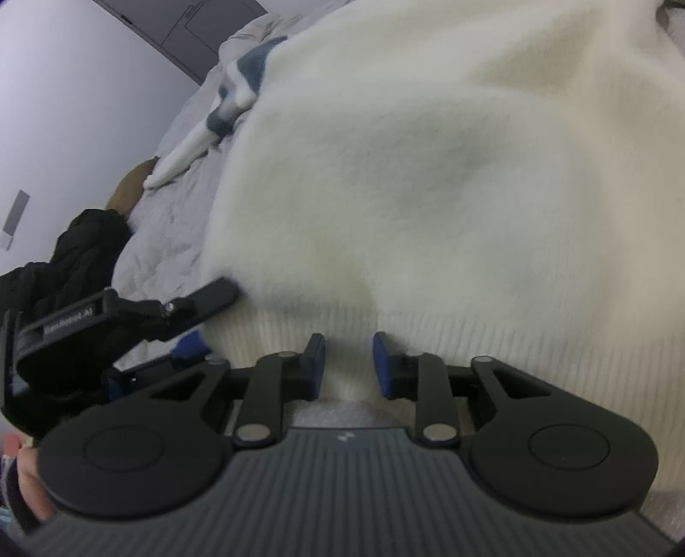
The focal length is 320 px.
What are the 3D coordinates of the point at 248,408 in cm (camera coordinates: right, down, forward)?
(-2.3, 3.1, 6.7)

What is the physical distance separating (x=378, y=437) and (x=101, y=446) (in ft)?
0.189

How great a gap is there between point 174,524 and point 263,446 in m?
0.026

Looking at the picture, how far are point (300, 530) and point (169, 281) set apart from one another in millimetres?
432

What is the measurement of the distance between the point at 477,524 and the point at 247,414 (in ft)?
0.169

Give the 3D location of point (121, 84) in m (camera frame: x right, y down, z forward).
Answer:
(-1.619, -1.356, 1.571)

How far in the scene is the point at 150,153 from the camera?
1.927 m

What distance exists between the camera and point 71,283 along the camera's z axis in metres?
0.481

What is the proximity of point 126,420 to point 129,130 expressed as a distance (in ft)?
8.256

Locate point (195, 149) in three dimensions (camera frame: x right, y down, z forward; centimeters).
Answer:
(-29.2, -23.8, 53.5)

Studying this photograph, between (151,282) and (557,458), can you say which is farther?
(151,282)

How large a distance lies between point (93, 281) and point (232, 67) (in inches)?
19.70

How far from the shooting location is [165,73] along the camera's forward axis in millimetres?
1787

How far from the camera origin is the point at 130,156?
1.823 m

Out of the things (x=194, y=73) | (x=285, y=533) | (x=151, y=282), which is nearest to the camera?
(x=285, y=533)

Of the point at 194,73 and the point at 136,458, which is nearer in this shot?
the point at 136,458

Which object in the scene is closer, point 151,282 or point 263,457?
point 263,457

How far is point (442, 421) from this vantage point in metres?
0.062

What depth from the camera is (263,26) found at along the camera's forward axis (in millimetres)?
738

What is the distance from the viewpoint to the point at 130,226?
683 millimetres

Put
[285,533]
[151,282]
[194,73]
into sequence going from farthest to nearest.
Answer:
[194,73]
[151,282]
[285,533]

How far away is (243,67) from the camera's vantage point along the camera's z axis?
0.384 m

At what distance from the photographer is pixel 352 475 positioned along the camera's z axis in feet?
0.161
